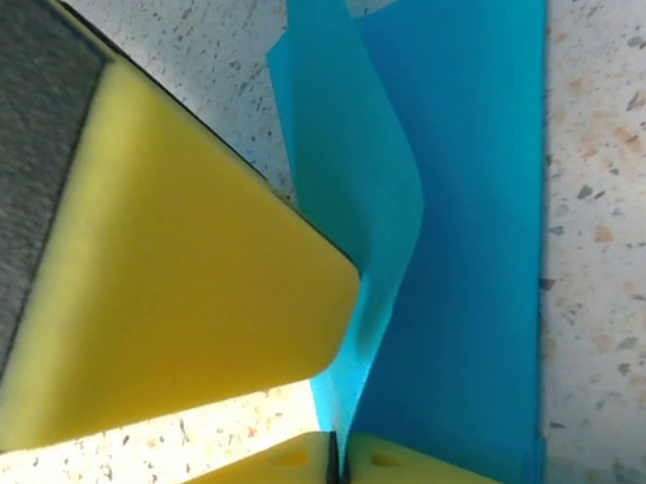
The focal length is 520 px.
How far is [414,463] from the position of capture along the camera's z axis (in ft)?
0.242

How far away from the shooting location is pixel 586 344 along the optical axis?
0.272ft

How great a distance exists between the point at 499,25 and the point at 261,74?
2.82 inches

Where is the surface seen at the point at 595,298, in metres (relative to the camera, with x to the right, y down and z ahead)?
(0.045, 0.009, 0.084)

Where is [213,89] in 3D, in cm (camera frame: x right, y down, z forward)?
(-3.5, -4.8, 16.7)

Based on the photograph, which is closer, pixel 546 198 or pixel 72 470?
pixel 546 198

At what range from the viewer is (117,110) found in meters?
0.042

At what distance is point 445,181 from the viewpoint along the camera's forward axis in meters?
0.105

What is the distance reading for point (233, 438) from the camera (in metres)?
0.124

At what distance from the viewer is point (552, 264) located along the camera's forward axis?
0.294 ft

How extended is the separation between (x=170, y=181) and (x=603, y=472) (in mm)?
77

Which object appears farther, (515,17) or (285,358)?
(515,17)

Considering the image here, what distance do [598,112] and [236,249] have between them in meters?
0.075

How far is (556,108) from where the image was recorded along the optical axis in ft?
0.318

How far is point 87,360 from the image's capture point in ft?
0.145

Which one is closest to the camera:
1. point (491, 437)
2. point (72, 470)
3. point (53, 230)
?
point (53, 230)

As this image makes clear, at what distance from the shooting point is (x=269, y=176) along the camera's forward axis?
0.460 ft

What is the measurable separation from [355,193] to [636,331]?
0.188 ft

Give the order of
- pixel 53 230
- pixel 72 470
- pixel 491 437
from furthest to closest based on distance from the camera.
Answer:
pixel 72 470 > pixel 491 437 > pixel 53 230

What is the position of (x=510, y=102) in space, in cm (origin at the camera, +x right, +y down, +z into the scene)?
(3.7, -2.7, 10.1)

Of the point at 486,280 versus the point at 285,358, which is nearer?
the point at 285,358

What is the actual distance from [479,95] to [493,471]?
0.236 feet

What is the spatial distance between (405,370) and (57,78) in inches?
3.11
